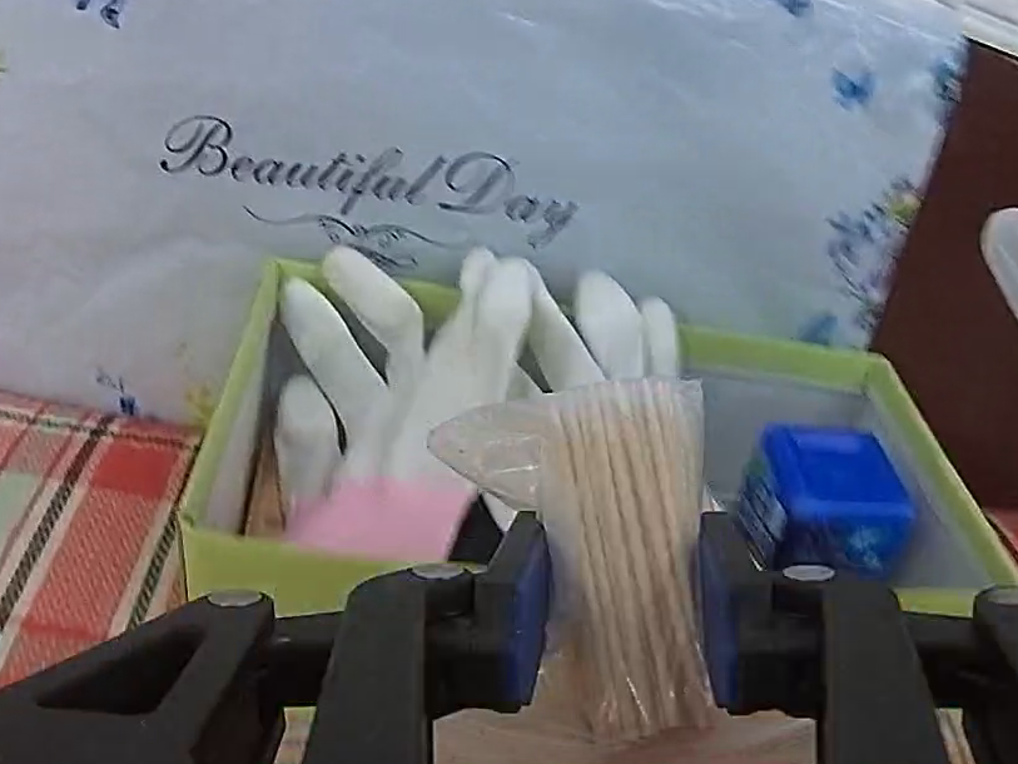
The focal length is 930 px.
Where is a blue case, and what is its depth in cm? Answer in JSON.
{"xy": [833, 494], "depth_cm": 33.9}
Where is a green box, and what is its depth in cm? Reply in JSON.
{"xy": [238, 392], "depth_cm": 29.4}
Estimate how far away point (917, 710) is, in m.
0.073
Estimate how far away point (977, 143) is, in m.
0.403
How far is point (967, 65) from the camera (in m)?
0.385
